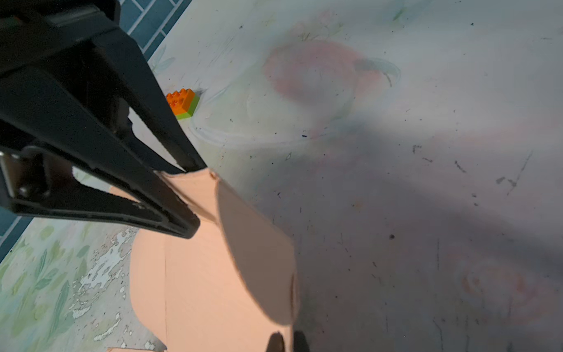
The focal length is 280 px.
Which is more close to camera, the point at <401, 90> or the small orange-and-green toy brick? Reply in plain English. (Use "N/A" if it's out of view.) The point at <401, 90> is nearer.
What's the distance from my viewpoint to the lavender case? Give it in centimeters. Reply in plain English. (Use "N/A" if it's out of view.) N/A
